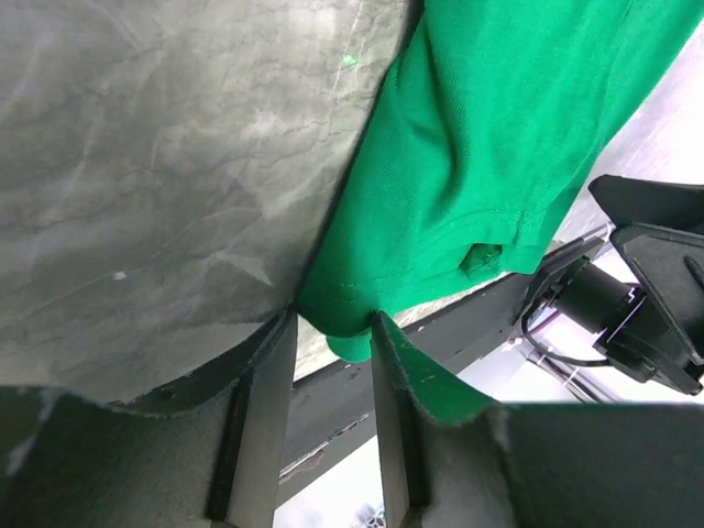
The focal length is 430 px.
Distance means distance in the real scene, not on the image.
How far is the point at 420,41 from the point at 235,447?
0.103m

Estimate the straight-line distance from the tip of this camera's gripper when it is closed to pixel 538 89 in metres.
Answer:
0.110

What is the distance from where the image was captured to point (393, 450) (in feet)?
0.262

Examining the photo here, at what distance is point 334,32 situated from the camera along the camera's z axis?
9.5 centimetres

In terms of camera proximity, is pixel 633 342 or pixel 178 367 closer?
pixel 178 367

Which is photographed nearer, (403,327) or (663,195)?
(403,327)

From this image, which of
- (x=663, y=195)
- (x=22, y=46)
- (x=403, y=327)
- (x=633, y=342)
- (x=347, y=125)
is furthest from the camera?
(x=633, y=342)

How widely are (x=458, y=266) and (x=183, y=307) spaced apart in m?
0.154

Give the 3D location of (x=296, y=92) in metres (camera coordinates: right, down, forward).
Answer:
(-0.012, -0.040, 0.098)

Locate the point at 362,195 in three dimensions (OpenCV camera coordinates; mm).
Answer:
(4, -21, 126)

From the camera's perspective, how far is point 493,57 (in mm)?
120

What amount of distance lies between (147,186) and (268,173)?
3.0 centimetres

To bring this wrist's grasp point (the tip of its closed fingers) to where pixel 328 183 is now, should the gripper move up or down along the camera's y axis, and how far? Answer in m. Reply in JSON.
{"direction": "up", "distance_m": 0.042}

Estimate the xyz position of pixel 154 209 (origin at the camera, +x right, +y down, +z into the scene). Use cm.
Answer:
(-4.1, -1.2, 9.1)

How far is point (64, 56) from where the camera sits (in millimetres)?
65

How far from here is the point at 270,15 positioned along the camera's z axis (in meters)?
0.083

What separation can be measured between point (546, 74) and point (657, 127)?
0.330 meters

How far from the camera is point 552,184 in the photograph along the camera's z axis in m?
0.201

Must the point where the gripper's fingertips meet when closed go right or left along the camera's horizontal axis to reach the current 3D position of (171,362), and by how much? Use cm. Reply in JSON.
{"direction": "left", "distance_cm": 4.6}

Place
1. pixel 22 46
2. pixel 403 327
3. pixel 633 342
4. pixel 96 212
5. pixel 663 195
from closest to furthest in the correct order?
pixel 22 46
pixel 96 212
pixel 403 327
pixel 663 195
pixel 633 342

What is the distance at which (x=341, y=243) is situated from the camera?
0.132 m

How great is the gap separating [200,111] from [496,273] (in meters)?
0.199

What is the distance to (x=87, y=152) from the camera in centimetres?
7.5

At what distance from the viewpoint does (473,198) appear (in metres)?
0.181

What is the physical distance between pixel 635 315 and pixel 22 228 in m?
0.478

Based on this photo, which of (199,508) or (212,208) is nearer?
(199,508)

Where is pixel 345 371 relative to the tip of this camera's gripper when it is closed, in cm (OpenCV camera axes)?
(0.4, 3.5, 6.8)
